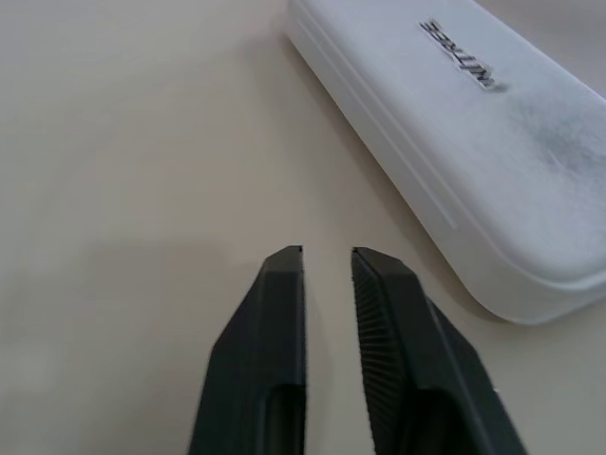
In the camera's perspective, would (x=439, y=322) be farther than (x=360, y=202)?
No

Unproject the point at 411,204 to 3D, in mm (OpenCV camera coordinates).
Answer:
(35, -8, 137)

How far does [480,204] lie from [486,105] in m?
0.040

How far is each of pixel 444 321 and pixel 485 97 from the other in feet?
0.308

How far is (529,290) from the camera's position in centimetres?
10.5

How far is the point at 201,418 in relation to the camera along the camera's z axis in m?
0.058

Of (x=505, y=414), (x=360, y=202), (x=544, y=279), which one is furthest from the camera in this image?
(x=360, y=202)

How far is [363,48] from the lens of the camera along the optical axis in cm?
14.8

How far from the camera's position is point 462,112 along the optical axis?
12.9cm

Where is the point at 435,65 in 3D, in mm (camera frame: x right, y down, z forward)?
(45, -55, 142)

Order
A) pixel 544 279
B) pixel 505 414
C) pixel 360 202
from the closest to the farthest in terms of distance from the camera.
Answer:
pixel 505 414
pixel 544 279
pixel 360 202

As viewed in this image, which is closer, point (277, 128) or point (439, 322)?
point (439, 322)

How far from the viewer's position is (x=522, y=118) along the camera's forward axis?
12.9 centimetres

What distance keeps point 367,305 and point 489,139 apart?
74mm

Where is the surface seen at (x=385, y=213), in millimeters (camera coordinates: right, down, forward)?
(29, -5, 146)

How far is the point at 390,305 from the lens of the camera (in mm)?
69

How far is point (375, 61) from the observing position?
5.63 inches

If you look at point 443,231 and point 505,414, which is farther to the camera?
point 443,231

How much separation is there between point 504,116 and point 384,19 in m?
0.062

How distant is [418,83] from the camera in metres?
0.136

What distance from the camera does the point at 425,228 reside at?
13.3cm

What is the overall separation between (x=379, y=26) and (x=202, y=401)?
0.476 feet
